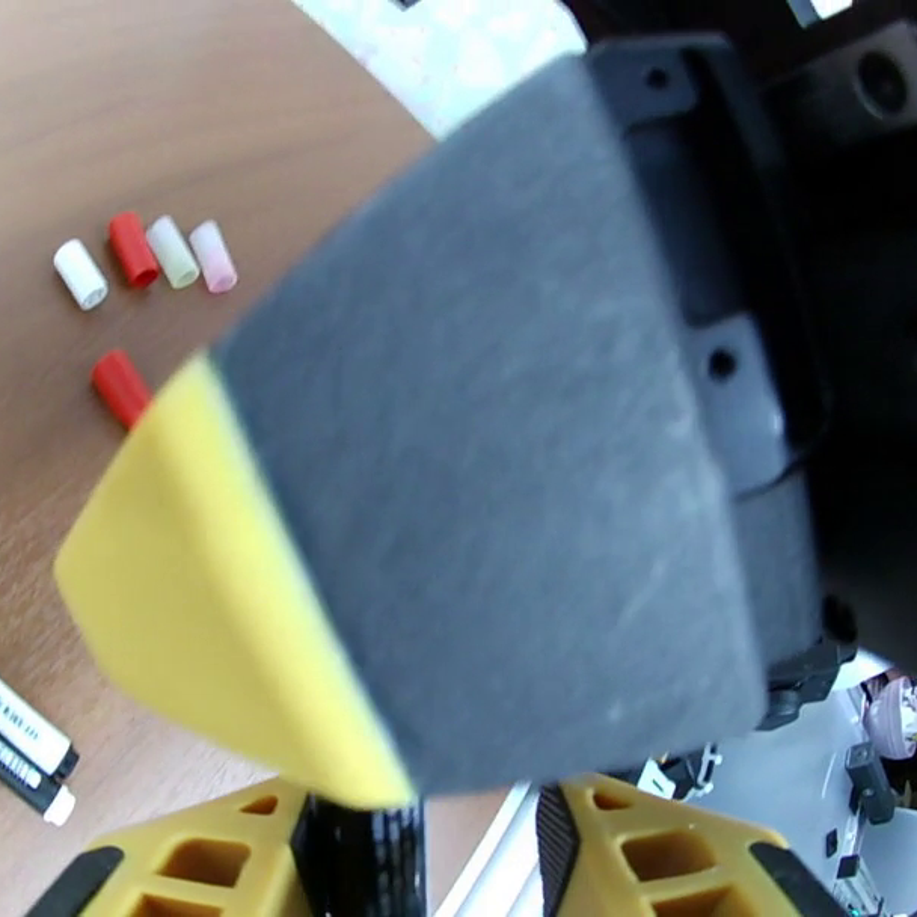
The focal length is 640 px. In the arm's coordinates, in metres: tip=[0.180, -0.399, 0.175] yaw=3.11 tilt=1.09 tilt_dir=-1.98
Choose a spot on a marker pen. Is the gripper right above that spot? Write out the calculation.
Marker pen: at (9, 714)
Where the gripper would land: (193, 772)
Error right in the image ≈ -0.074 m
Error up in the image ≈ 0.008 m
Image right, in the arm's axes = (cos(yaw), sin(yaw)) = (cos(3.11), sin(3.11)) = (-1.000, 0.032)
Image up, in the arm's axes = (-sin(yaw), cos(yaw)) = (-0.032, -1.000)
Move = error right * image right + error up * image up = -0.074 * (-1.000, 0.032) + 0.008 * (-0.032, -1.000) = (0.074, -0.010) m
New position = tip + move = (0.180, -0.399) + (0.074, -0.010) = (0.254, -0.409) m
Length of the move = sqrt(0.074^2 + (-0.010)^2) = 0.075 m
Lined up (within 0.02 m)? 0.075 >= 0.02, so no
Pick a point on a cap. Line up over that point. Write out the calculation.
Cap: at (205, 240)
Where the gripper would land: (193, 772)
Error right in the image ≈ -0.043 m
Error up in the image ≈ 0.245 m
Image right, in the arm's axes = (cos(yaw), sin(yaw)) = (cos(3.11), sin(3.11)) = (-1.000, 0.032)
Image up, in the arm's axes = (-sin(yaw), cos(yaw)) = (-0.032, -1.000)
Move = error right * image right + error up * image up = -0.043 * (-1.000, 0.032) + 0.245 * (-0.032, -1.000) = (0.035, -0.246) m
New position = tip + move = (0.180, -0.399) + (0.035, -0.246) = (0.215, -0.645) m
Length of the move = sqrt(0.035^2 + (-0.246)^2) = 0.248 m
Lined up to begin with (within 0.02 m)? 0.248 >= 0.02, so no
